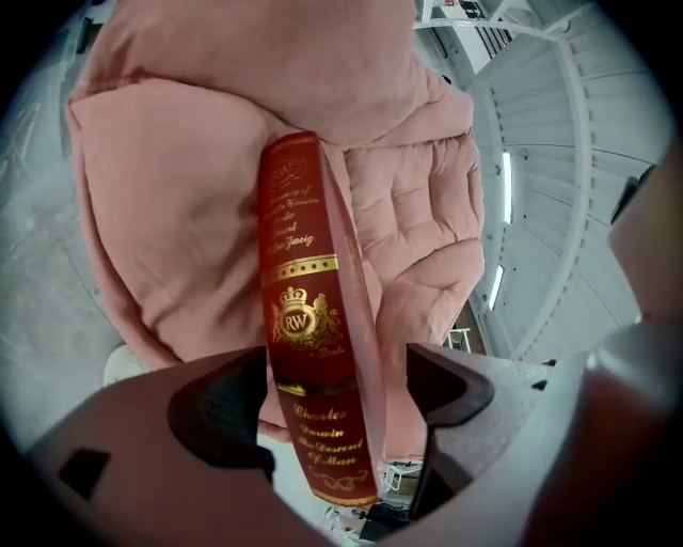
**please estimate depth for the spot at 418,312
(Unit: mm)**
It's 339 millimeters away.

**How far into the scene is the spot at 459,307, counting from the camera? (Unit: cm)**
It's roughly 41.6 centimeters from the lens.

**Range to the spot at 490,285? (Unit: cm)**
The camera is 332.9 centimeters from the spot at 490,285.

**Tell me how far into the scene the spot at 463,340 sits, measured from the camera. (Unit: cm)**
Estimated at 333.6 centimeters.

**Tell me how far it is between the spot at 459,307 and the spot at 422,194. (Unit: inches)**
13.9 inches or so.

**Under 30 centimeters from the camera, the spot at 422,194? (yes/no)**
No

